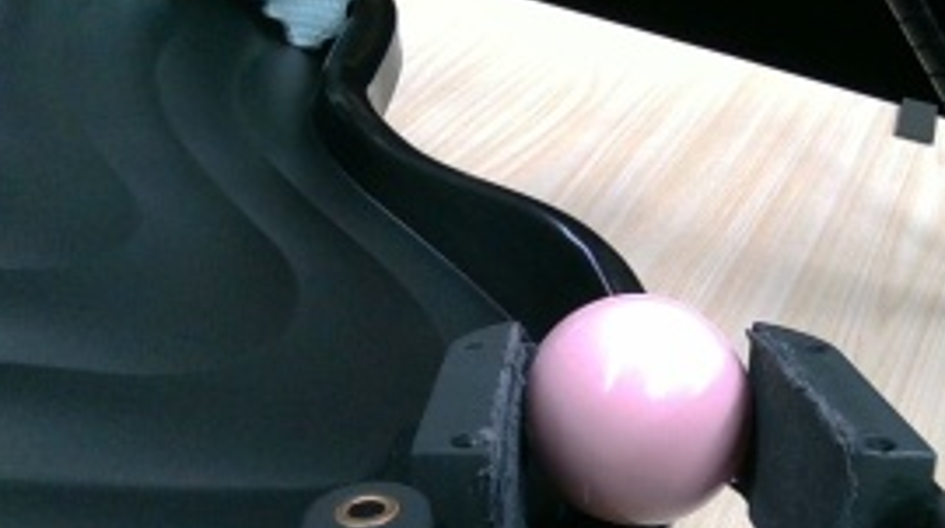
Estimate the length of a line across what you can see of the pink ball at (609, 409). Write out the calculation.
Real size ≈ 2.7 cm
Endpoints: (530, 409), (743, 409)
Size in the image = 743 - 530 = 213 px
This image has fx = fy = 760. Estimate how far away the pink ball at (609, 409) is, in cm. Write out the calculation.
Distance = focal length × real size / size in the image = 760 × 2.7 / 213 = 9.6 cm
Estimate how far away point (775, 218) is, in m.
0.365
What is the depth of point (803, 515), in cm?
8.3
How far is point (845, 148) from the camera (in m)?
0.415
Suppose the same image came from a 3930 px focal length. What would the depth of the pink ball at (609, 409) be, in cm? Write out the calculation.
Distance = focal length × real size / size in the image = 3930 × 2.7 / 213 = 49.8 cm
